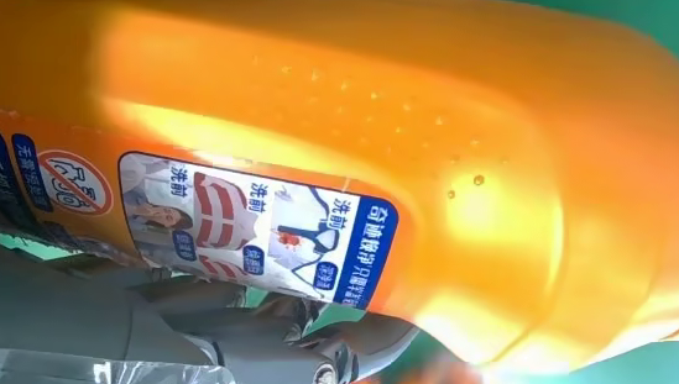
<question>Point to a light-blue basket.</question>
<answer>I can't find the light-blue basket in this picture.</answer>
<question>Point to the bottle.</question>
<answer>(422, 158)</answer>
<question>Looking at this photo, what's the depth of the spot at (179, 158)? Answer in centimetres.</question>
<answer>About 9.9 centimeters</answer>
